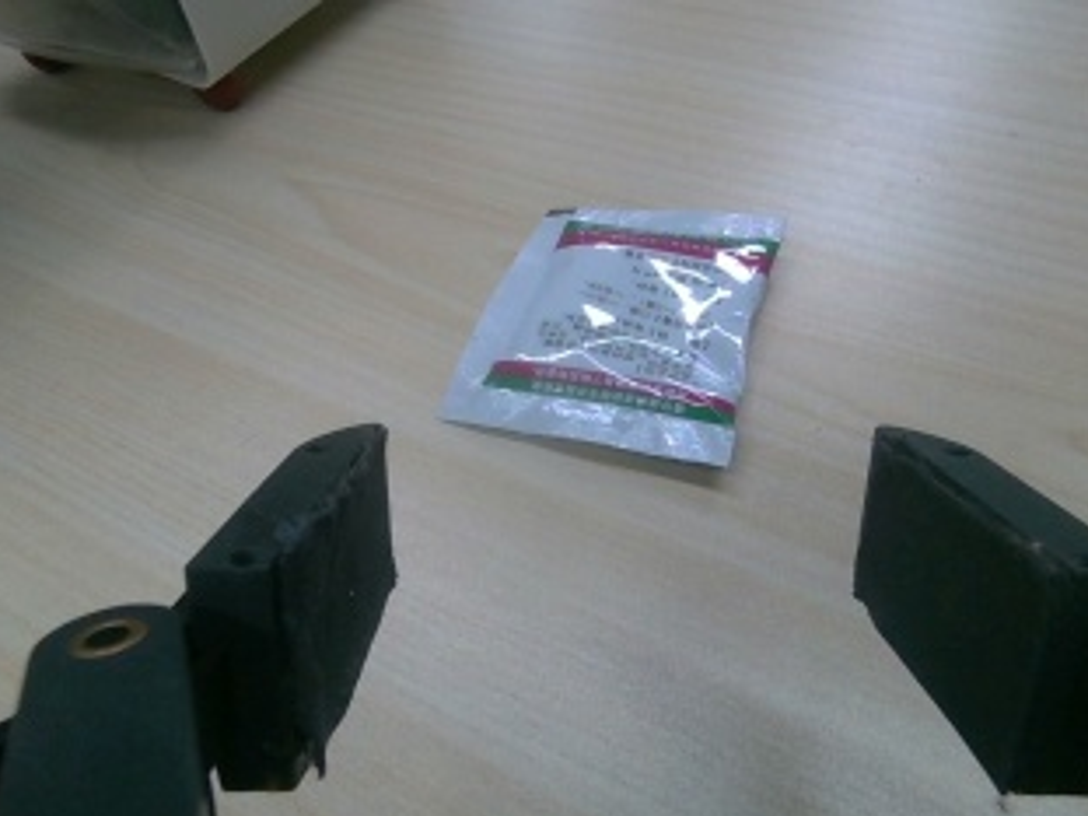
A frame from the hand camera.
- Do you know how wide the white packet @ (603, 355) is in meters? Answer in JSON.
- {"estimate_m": 0.068}
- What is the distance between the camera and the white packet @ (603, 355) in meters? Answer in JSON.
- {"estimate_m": 0.179}
